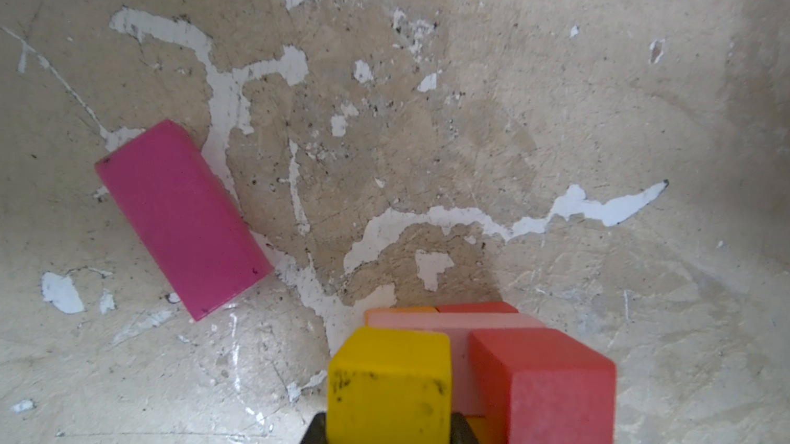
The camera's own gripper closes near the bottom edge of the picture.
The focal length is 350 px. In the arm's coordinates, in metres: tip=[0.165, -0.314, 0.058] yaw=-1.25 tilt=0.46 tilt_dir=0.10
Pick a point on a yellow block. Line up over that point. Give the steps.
Yellow block: pixel (390, 371)
Spot straight below the gripper: (383, 439)
Gap right in the image ≈ 0.001 m
Gap up in the image ≈ 0.024 m
Image right, in the arm's axes = (cos(yaw), sin(yaw)) = (cos(-1.25), sin(-1.25)) = (0.315, -0.949)
Image up, in the arm's axes = (-sin(yaw), cos(yaw)) = (0.949, 0.315)
Move = gap right × image right + gap up × image up = 0.001 × (0.315, -0.949) + 0.024 × (0.949, 0.315) = (0.023, 0.007) m
New position = tip + move = (0.165, -0.314) + (0.023, 0.007) = (0.188, -0.307) m
Distance to move = √(0.023² + 0.007²) = 0.024 m
Already lined up (within 0.02 m)? 0.024 ≥ 0.02, so no
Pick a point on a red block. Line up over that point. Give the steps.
Red block: pixel (554, 415)
Spot straight below the gripper: (383, 439)
Gap right in the image ≈ 0.042 m
Gap up in the image ≈ 0.009 m
Image right, in the arm's axes = (cos(yaw), sin(yaw)) = (cos(-1.25), sin(-1.25)) = (0.315, -0.949)
Image up, in the arm's axes = (-sin(yaw), cos(yaw)) = (0.949, 0.315)
Move = gap right × image right + gap up × image up = 0.042 × (0.315, -0.949) + 0.009 × (0.949, 0.315) = (0.022, -0.037) m
New position = tip + move = (0.165, -0.314) + (0.022, -0.037) = (0.187, -0.351) m
Distance to move = √(0.022² + (-0.037)²) = 0.043 m
Already lined up (within 0.02 m)? 0.043 ≥ 0.02, so no
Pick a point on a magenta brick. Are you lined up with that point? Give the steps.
Magenta brick: pixel (183, 219)
Spot straight below the gripper: (383, 439)
Gap right in the image ≈ -0.065 m
Gap up in the image ≈ 0.056 m
Image right, in the arm's axes = (cos(yaw), sin(yaw)) = (cos(-1.25), sin(-1.25)) = (0.315, -0.949)
Image up, in the arm's axes = (-sin(yaw), cos(yaw)) = (0.949, 0.315)
Move = gap right × image right + gap up × image up = -0.065 × (0.315, -0.949) + 0.056 × (0.949, 0.315) = (0.033, 0.079) m
New position = tip + move = (0.165, -0.314) + (0.033, 0.079) = (0.198, -0.235) m
Distance to move = √(0.033² + 0.079²) = 0.086 m
Lined up (within 0.02 m)? 0.086 ≥ 0.02, so no
